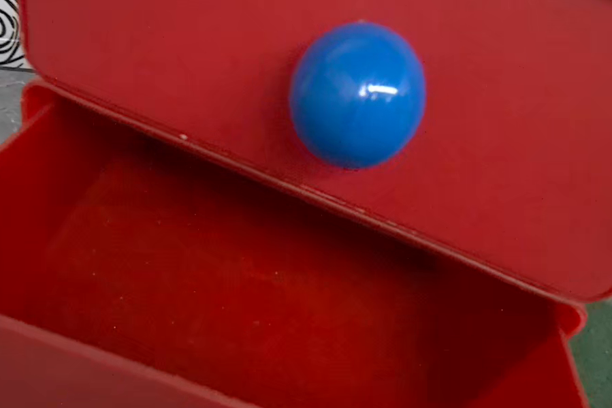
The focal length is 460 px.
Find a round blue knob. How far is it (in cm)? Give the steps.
Pixel: (357, 82)
Edges: (298, 65), (418, 125)
Apparent size = sqrt((418 - 298)**2 + (125 - 65)**2) = 134 px
True size ~ 2.8 cm
Distance from the camera = focal length * true size / apparent size = 460 * 2.8 / 134 = 9.6 cm
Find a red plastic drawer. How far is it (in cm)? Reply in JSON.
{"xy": [116, 315], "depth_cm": 16.2}
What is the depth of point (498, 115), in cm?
10.6
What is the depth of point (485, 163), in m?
0.11
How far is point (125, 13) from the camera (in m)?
0.11
